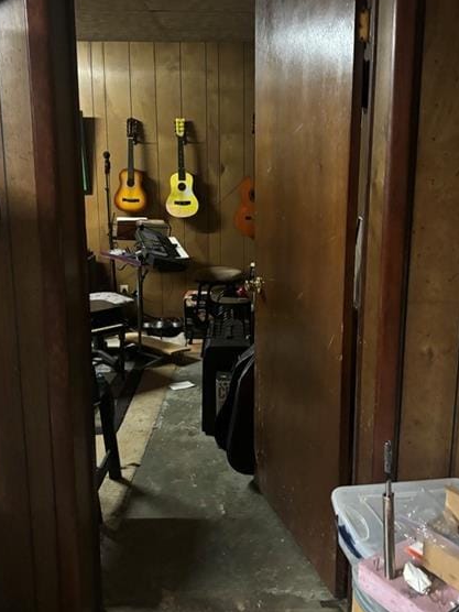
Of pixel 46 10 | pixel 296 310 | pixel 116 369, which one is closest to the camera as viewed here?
pixel 46 10

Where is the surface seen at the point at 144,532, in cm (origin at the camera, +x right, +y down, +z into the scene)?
(-34, 92, 233)

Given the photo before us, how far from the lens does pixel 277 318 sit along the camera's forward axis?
218 cm

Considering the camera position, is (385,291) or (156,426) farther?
(156,426)

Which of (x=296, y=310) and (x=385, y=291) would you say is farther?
(x=296, y=310)

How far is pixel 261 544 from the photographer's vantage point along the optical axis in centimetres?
224

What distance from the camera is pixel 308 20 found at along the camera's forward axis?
1.75 m

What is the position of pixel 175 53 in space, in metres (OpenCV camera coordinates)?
(-0.44, -2.08, 4.51)

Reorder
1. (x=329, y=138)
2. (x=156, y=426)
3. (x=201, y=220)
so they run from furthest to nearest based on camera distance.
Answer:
(x=201, y=220) → (x=156, y=426) → (x=329, y=138)

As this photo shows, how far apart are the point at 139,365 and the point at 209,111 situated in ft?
7.14

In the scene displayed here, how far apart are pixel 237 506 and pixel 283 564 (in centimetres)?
40

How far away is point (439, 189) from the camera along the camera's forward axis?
1.39 m

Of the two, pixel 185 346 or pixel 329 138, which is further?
pixel 185 346

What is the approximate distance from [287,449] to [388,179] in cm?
120

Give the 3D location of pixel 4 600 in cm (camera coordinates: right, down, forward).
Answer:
(-65, 85, 168)

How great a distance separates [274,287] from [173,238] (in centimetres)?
270

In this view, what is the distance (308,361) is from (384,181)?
755mm

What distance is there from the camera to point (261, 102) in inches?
85.5

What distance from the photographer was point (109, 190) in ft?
15.7

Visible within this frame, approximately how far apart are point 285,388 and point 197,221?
9.46 ft

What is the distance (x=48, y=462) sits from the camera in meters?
1.58

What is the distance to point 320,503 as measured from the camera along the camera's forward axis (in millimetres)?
1963

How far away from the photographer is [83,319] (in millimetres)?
1679
